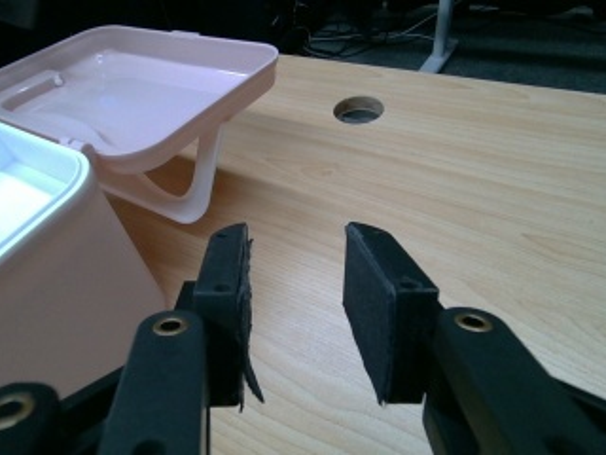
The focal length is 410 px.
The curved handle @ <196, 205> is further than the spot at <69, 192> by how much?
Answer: The gap is 12.6cm.
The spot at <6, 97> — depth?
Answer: 30.6cm or so.
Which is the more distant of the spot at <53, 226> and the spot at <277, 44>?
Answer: The more distant is the spot at <277, 44>.
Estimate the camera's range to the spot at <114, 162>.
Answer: 22.5cm from the camera.
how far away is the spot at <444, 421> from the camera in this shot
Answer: Roughly 7.1cm.
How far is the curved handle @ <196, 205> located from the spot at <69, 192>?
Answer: About 12.9cm.
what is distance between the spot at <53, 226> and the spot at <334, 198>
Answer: I'd say 22.1cm.
